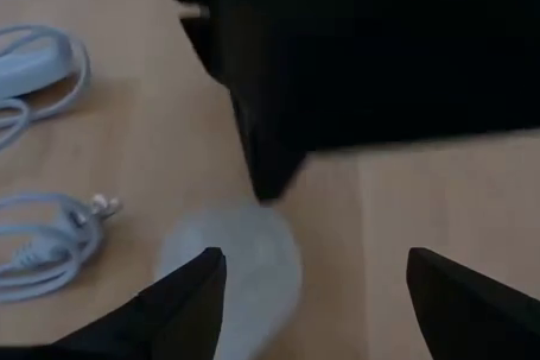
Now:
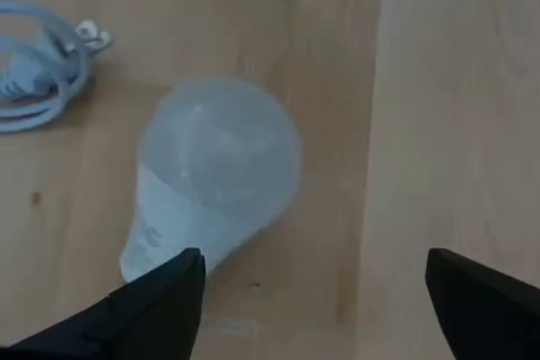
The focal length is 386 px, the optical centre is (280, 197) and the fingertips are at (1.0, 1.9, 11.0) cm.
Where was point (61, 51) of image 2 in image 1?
[75, 224]
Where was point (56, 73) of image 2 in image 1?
[70, 243]
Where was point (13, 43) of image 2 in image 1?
[35, 226]
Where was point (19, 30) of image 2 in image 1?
[40, 214]
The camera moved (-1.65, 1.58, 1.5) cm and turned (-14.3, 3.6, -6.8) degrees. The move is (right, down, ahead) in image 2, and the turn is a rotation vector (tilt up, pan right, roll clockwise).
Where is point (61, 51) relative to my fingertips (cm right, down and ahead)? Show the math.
Match in image 1: (75, 224)
Lens distortion: small
Without the rotation = (75, 224) rotated by (14.3, -3.6, 6.8) degrees = (42, 99)
Disparity in y = 99 - 51 = 48 px
Pixels from centre = 99 - 197 = -98 px
Depth = (focal length × move down - pixels from centre × move ahead) / disparity = (386 × 1.58 - (-98) × 1.5) / 48 = (609.88 - (-147)) / 48 = 756.88 / 48 = 15.8 cm
Right of the camera = (x - centre x) × depth / focal length = (61 - 280) × 15.8 / 386 = -9.0 cm
Down from the camera = (y - centre y) × depth / focal length = (51 - 197) × 15.8 / 386 = -6.0 cm
Offset = (right, down, depth) - fingertips = (-9.0, -6.0, 15.8) - (1.0, 1.9, 11.0) = (-10.0, -7.9, 4.8) cm
Between the fingers? no
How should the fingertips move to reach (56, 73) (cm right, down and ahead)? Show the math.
Match in image 1: (70, 243)
Lens distortion: small
Without the rotation = (70, 243) rotated by (14.3, -3.6, 6.8) degrees = (37, 118)
Disparity in y = 118 - 73 = 45 px
Pixels from centre = 118 - 197 = -79 px
Depth = (focal length × move down - pixels from centre × move ahead) / disparity = (386 × 1.58 - (-79) × 1.5) / 45 = (609.88 - (-118.5)) / 45 = 728.38 / 45 = 16.2 cm
Right of the camera = (x - centre x) × depth / focal length = (56 - 280) × 16.2 / 386 = -9.4 cm
Down from the camera = (y - centre y) × depth / focal length = (73 - 197) × 16.2 / 386 = -5.2 cm
Offset = (right, down, depth) - fingertips = (-9.4, -5.2, 16.2) - (1.0, 1.9, 11.0) = (-10.4, -7.1, 5.2) cm
Between the fingers? no
